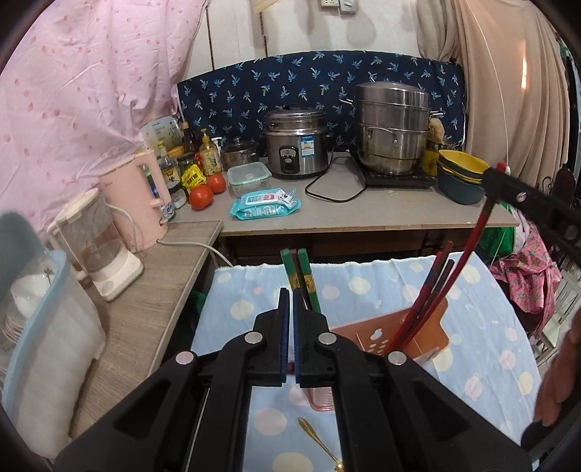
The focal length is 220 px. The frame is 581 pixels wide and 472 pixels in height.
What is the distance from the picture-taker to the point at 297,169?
2.620 ft

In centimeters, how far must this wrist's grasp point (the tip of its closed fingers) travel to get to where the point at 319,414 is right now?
25.2

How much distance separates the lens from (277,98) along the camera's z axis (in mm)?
896

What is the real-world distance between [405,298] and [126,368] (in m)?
0.542

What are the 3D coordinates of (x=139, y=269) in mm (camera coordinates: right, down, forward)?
(-360, 81, 437)

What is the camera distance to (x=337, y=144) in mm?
1051

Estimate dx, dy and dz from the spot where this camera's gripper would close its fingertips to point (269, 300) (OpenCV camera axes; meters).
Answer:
(-0.042, 0.091, 0.293)

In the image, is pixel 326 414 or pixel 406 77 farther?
pixel 406 77

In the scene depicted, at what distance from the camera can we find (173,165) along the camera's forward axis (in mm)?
778

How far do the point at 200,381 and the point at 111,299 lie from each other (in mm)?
497

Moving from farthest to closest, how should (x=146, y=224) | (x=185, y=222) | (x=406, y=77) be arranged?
(x=406, y=77) → (x=185, y=222) → (x=146, y=224)

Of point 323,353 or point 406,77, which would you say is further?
point 406,77

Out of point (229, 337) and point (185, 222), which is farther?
point (185, 222)

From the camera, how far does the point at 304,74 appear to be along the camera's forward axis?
2.656 feet

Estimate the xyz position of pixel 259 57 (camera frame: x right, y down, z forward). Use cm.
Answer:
(-15.6, -88.6, 84.7)

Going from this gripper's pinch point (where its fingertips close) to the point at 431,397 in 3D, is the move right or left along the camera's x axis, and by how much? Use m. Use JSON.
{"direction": "right", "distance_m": 0.043}

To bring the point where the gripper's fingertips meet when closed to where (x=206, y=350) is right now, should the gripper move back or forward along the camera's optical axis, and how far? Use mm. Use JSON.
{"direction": "forward", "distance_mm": 205}

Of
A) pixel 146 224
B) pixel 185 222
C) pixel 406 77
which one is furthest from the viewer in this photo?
pixel 406 77

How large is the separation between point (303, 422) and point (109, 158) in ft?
2.896

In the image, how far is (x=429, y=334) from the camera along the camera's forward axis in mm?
246

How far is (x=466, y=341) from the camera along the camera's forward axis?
0.945ft

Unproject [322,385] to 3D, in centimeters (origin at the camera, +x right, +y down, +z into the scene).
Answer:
(1.1, 5.2, 6.5)

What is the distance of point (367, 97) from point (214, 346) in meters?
0.804

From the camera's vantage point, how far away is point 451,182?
61.4 centimetres

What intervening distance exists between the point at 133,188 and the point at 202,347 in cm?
41.2

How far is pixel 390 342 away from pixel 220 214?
0.602 m

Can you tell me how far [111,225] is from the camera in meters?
0.426
